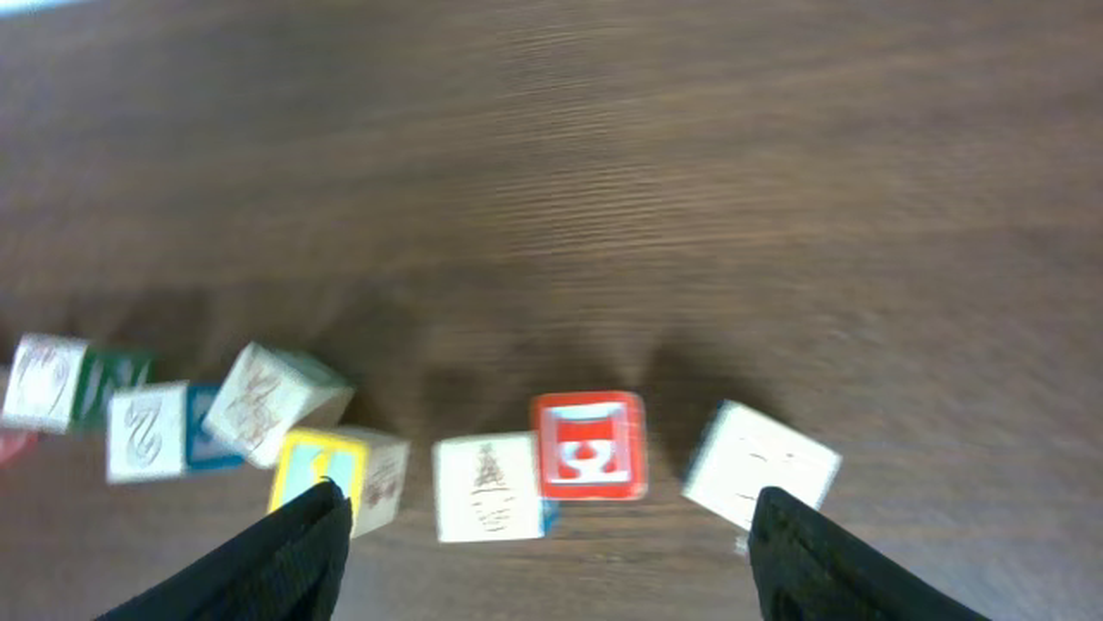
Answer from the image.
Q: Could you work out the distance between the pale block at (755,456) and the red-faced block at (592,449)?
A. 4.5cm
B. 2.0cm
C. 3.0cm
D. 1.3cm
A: A
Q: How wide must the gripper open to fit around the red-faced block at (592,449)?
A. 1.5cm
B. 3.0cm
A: B
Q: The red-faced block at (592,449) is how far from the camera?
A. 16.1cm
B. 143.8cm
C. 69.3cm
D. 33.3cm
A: A
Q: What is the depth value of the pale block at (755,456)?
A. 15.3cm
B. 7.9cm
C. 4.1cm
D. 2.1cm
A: A
